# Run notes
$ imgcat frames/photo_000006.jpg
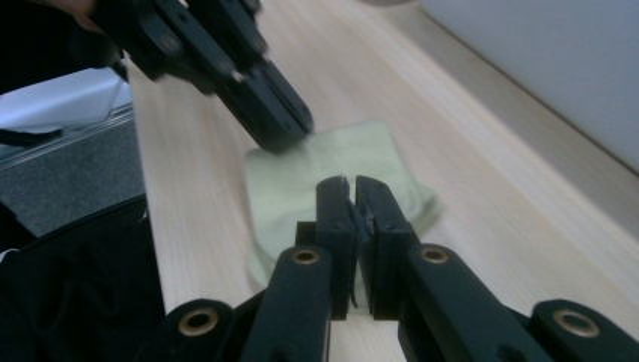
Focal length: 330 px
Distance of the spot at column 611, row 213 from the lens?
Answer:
16.3 cm
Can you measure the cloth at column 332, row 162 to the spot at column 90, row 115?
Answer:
141.1 cm
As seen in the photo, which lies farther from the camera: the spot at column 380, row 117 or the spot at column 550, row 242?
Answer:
the spot at column 380, row 117
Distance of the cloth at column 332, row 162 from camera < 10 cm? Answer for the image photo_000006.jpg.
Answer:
no
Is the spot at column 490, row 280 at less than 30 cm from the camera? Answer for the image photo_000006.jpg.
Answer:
yes
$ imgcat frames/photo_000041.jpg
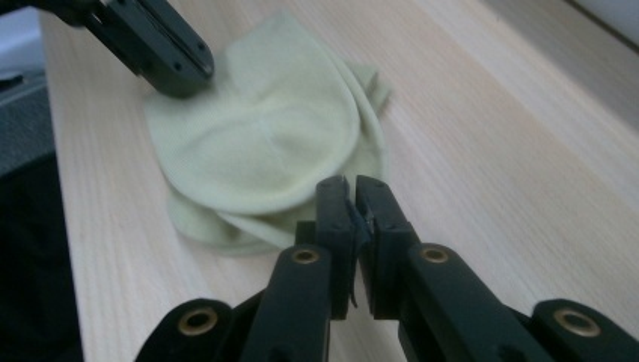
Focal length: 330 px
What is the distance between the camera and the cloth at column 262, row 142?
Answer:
11.4 cm
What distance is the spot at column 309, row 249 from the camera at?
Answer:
6.8 cm
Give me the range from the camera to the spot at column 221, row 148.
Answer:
11.7 cm
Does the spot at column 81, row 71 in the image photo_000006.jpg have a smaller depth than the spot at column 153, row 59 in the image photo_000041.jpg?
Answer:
no
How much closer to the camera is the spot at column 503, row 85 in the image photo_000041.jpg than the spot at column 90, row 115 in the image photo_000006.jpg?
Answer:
112.1 cm
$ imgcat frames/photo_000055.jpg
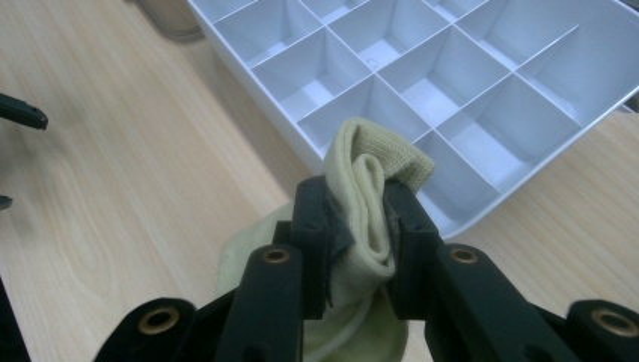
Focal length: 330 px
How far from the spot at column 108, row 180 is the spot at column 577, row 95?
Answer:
41.1 cm
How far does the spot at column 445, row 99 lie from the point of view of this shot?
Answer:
29.2 cm
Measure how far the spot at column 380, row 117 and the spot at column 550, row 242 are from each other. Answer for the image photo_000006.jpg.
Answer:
11.8 cm
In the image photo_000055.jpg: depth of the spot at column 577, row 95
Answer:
27.4 cm
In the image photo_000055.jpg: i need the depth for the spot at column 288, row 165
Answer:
28.1 cm
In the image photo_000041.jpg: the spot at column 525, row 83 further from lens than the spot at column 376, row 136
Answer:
yes
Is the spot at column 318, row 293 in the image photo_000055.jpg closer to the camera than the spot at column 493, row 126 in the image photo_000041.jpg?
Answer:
yes
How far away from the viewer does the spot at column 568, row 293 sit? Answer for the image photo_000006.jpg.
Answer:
14.4 cm
